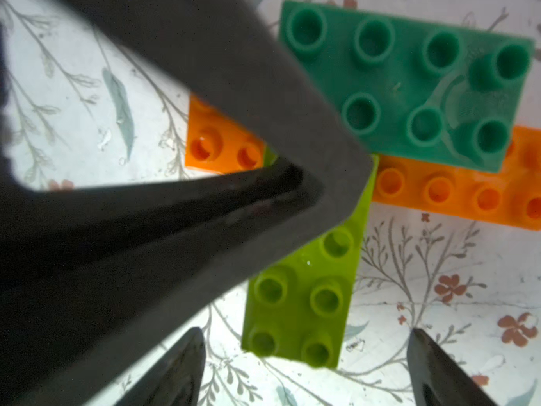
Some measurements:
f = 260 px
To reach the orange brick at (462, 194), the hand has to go right.
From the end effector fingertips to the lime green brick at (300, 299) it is 2.8 cm.
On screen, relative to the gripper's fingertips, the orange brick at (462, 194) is higher.
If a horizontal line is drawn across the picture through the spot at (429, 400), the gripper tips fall above it.
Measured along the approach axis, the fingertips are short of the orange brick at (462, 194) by 1.9 cm.
